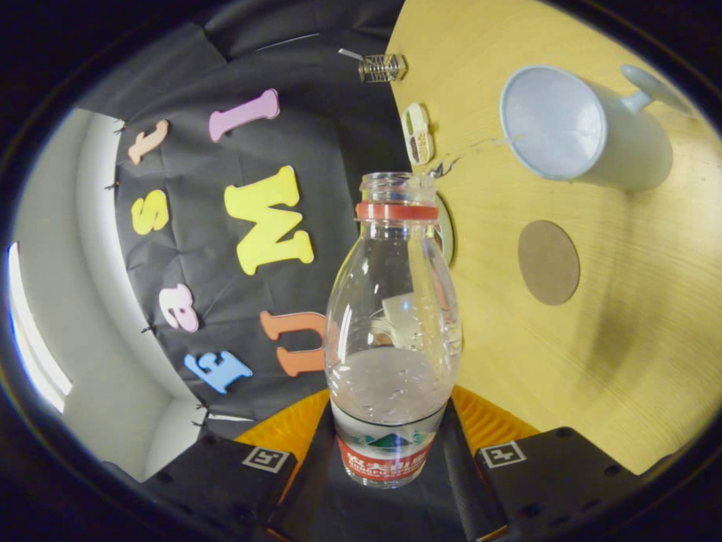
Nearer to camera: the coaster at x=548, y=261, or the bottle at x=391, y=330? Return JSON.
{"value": "bottle"}
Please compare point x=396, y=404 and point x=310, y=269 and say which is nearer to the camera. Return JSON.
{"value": "point x=396, y=404"}
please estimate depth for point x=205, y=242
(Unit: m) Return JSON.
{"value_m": 0.82}
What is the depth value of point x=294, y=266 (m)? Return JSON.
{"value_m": 0.80}
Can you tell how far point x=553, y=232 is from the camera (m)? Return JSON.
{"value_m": 0.22}
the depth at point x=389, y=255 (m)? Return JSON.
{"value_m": 0.09}
